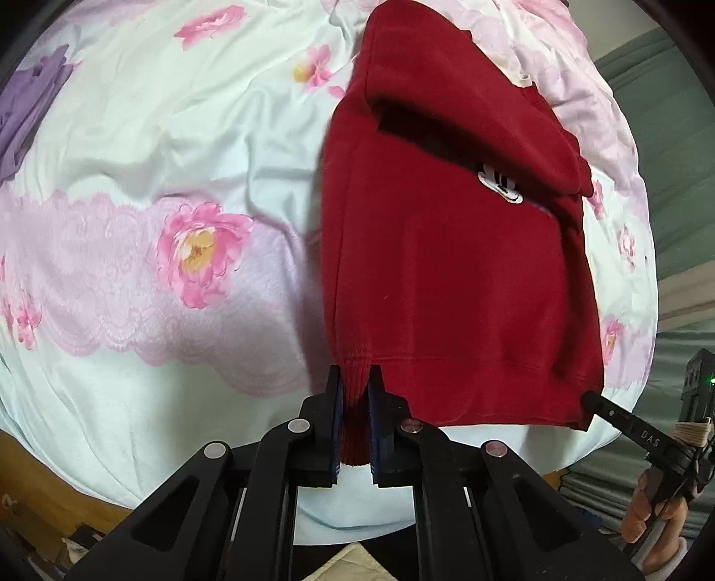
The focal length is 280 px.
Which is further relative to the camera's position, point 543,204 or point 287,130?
point 543,204

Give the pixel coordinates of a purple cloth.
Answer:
(27, 111)

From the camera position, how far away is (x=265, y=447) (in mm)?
64

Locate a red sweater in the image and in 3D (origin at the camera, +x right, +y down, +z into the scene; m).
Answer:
(447, 268), at (0.068, -0.025, 0.190)

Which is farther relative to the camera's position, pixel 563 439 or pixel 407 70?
pixel 563 439

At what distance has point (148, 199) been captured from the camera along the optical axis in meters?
0.154

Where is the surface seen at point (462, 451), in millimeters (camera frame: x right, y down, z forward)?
(31, 43, 66)

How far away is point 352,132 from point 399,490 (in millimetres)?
267

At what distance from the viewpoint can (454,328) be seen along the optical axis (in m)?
0.189

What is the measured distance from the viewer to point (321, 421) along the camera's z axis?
0.080 metres

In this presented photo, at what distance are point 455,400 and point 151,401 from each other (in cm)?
21.8

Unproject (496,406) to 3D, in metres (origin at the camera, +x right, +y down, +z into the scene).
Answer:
(0.122, 0.089, 0.200)

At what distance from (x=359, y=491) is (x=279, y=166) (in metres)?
0.238

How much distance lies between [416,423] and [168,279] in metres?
0.173

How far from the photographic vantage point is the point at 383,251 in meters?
0.174

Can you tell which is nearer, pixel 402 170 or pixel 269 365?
pixel 269 365

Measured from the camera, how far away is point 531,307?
0.216 metres

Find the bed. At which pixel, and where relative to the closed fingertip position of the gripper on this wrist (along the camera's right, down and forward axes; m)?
(157, 134), offset (-0.148, -0.161, 0.005)

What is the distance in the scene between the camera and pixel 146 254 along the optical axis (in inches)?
5.97

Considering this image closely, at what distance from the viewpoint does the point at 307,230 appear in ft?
0.589
